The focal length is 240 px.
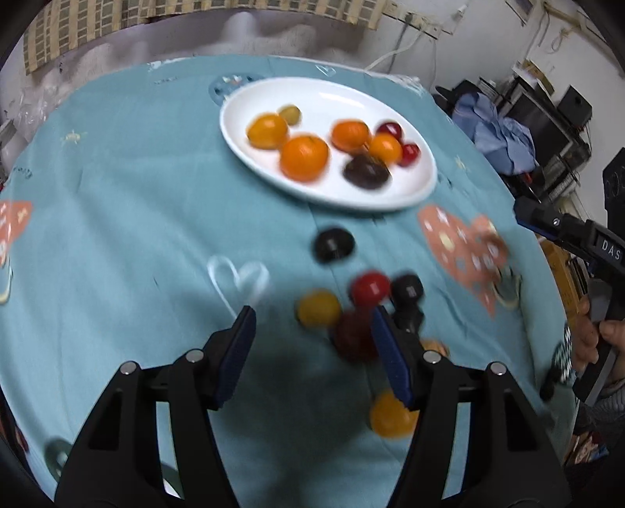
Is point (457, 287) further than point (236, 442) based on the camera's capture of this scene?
Yes

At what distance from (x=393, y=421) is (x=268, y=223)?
0.17m

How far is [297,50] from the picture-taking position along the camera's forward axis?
730 millimetres

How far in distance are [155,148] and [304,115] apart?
0.19 meters

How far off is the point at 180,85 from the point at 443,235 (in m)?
0.42

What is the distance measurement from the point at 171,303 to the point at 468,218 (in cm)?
33.0

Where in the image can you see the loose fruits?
(353, 309)

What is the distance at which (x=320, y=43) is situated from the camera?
714 millimetres

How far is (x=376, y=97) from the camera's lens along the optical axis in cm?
37.4

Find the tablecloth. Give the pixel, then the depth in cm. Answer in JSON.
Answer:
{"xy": [117, 195], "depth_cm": 16.3}

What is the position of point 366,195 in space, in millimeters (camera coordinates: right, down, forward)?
(54, -52, 228)

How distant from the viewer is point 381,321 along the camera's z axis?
10.1 cm

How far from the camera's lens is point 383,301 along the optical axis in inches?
6.52

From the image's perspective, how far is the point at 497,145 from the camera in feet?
2.29

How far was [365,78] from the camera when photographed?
0.42m

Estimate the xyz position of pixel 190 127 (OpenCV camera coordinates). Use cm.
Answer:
(-14.1, -13.9, 22.6)

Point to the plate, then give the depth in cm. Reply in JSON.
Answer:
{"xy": [423, 184], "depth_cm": 23.1}

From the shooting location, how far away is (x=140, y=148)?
0.20m

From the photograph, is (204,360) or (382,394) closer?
(204,360)

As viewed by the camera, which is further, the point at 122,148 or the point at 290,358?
the point at 122,148
